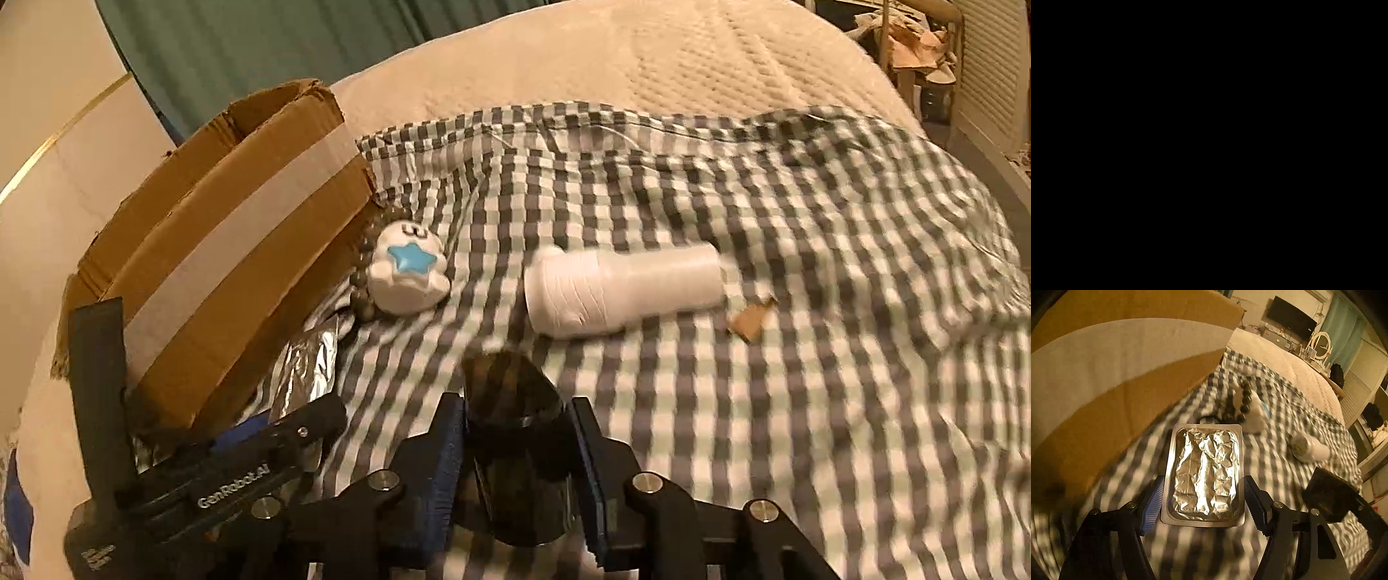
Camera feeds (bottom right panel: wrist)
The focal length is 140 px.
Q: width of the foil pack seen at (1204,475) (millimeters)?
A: 66 mm.
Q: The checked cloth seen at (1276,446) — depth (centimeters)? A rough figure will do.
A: 18 cm.
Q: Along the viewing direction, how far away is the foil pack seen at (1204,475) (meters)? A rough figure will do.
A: 0.11 m.
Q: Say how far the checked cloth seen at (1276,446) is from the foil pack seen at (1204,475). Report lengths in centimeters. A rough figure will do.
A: 13 cm.
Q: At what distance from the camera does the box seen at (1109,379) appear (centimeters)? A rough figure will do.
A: 4 cm.
